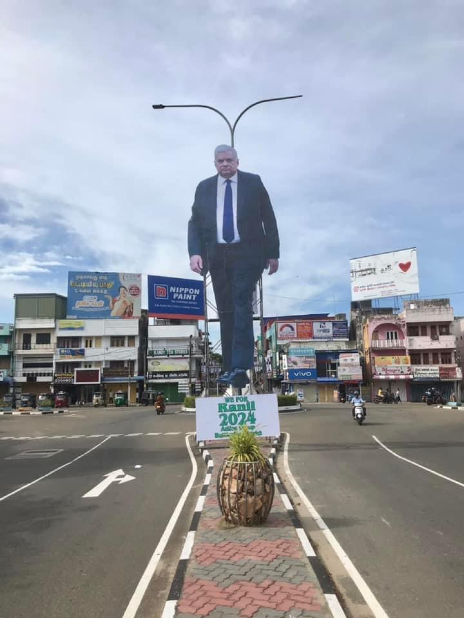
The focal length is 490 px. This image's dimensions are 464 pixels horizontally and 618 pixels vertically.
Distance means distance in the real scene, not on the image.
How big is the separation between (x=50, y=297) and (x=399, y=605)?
5973 cm

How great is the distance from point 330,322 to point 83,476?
47.0 m

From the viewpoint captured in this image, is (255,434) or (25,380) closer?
(255,434)

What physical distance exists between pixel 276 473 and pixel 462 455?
6.12 metres

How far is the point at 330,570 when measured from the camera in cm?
535

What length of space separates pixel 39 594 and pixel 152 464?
8.59 m

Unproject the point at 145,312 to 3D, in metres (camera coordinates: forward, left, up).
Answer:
(64.19, 11.27, -0.48)

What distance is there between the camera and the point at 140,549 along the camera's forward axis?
6.19 m

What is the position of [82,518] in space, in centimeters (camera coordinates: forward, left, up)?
(778, 235, -331)

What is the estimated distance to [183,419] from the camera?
94.2ft

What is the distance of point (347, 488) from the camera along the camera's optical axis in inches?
378

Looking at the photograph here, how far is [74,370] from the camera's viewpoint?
57.0 meters

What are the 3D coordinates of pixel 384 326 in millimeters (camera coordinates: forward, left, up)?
(53781, -16597, -1914)

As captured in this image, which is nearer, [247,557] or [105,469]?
[247,557]

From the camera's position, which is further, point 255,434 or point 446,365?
point 446,365

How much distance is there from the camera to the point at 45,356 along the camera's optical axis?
58.0 m

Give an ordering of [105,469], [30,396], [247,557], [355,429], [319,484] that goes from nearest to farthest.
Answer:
1. [247,557]
2. [319,484]
3. [105,469]
4. [355,429]
5. [30,396]

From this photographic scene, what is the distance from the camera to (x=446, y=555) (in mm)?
5738

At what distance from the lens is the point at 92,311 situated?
5888 centimetres

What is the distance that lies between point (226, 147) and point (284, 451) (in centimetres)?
1224

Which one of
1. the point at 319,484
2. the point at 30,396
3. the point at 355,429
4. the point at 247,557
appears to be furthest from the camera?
the point at 30,396

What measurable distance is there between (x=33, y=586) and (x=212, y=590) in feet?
6.28

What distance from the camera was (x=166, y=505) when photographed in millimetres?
8617
